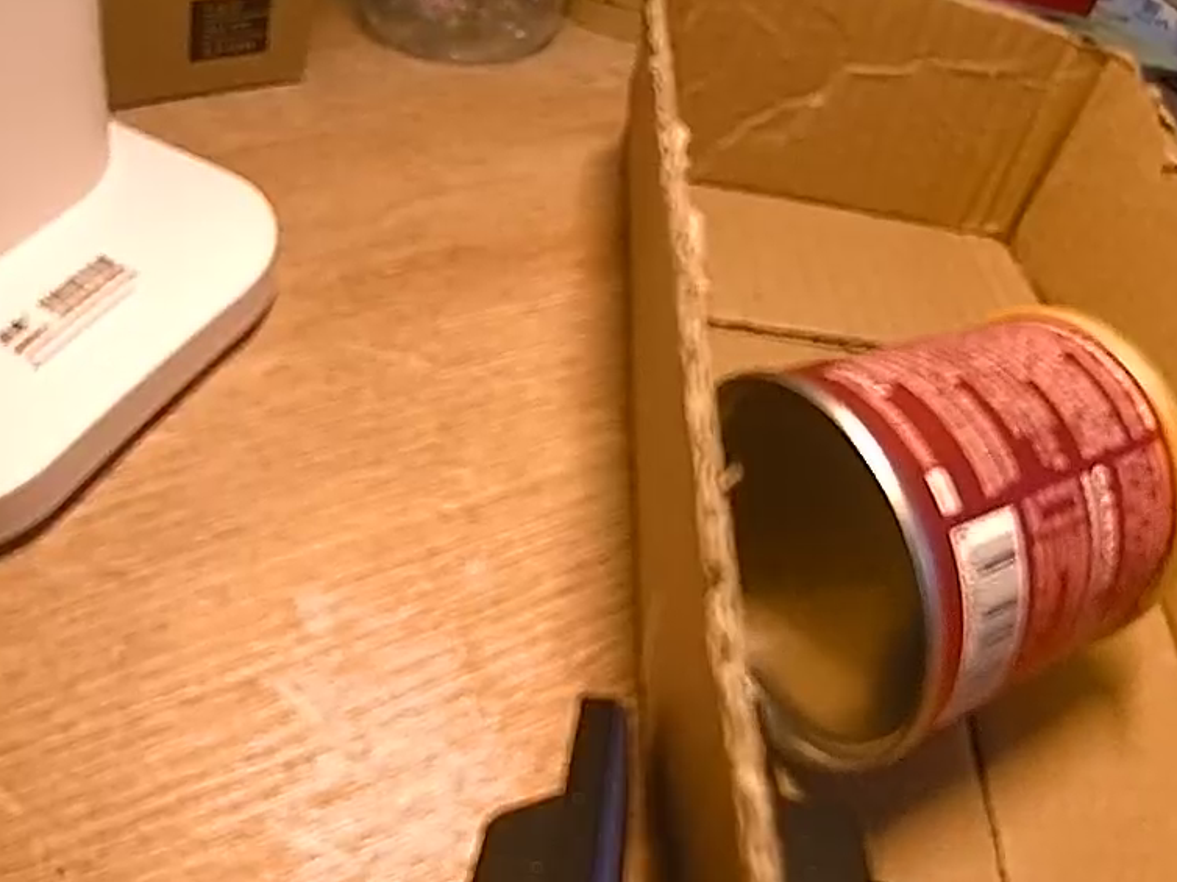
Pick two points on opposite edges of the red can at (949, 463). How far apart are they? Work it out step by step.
Physical size: about 4.6 cm
Edge pixels: (921, 340), (1001, 687)
Size in pixels = sqrt((1001 - 921)^2 + (687 - 340)^2) = 356 px
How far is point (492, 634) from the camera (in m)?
0.144
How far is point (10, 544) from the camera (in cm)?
12.7
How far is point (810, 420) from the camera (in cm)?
10.9
